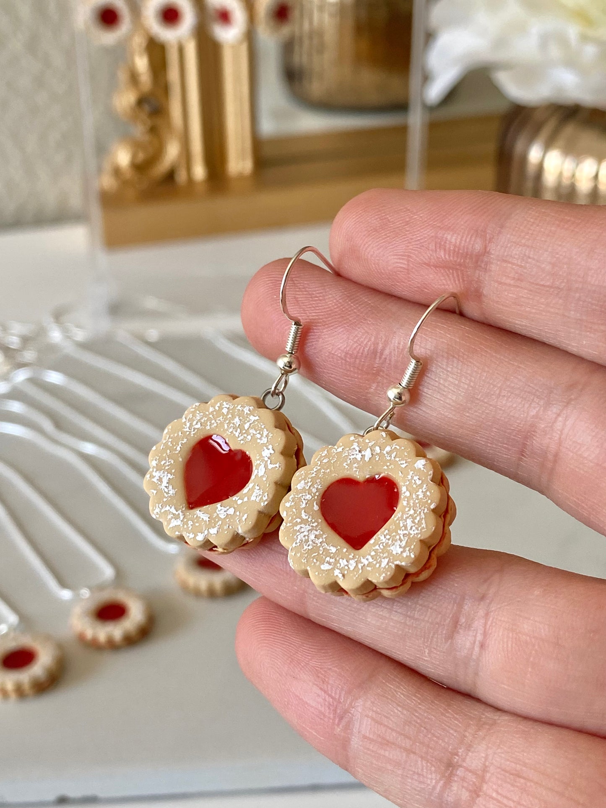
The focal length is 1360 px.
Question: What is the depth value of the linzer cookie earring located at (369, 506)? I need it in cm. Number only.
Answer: 15.8

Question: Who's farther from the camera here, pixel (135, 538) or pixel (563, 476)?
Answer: pixel (135, 538)

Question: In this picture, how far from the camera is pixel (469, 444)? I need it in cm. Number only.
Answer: 16.3

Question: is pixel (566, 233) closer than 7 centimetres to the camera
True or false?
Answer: False

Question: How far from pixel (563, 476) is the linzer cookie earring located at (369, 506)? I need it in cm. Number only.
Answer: 2.3

